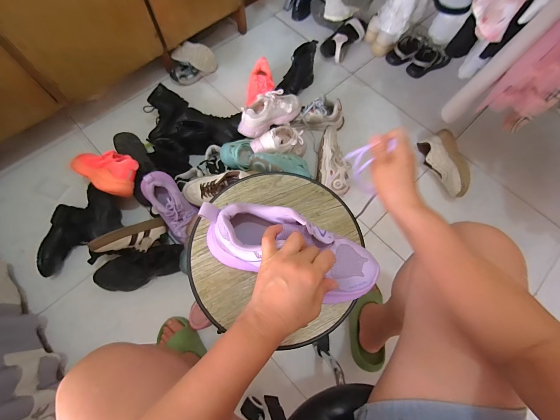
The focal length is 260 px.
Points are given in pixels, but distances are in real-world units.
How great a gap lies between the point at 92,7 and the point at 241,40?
597 millimetres

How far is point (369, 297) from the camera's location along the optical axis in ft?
2.508

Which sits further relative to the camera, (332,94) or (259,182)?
(332,94)

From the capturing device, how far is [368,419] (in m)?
0.396

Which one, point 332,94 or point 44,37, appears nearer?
point 44,37

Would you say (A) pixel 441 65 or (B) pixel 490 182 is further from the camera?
(A) pixel 441 65

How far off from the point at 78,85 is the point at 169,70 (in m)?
0.312

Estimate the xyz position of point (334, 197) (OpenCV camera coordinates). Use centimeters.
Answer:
(9.4, -2.1, 45.3)

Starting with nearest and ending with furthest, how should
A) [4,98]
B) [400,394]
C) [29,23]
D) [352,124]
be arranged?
[400,394] < [29,23] < [4,98] < [352,124]

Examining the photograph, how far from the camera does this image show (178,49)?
977 millimetres

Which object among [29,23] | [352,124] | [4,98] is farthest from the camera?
[352,124]

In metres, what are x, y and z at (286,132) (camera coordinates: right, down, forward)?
(0.021, -0.245, 0.827)

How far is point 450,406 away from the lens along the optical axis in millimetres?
334

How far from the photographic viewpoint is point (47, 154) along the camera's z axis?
933mm

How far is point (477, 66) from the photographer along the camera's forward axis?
2.432ft

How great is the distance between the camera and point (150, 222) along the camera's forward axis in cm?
74.9

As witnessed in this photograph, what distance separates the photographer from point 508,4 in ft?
1.757

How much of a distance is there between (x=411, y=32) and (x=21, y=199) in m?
1.609

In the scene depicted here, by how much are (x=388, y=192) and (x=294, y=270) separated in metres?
0.165

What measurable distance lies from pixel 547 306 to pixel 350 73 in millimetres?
1132

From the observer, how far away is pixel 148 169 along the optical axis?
2.706 feet

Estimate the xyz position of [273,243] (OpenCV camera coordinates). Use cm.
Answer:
(-0.8, 4.2, 32.8)

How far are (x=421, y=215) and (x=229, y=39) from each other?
1191mm
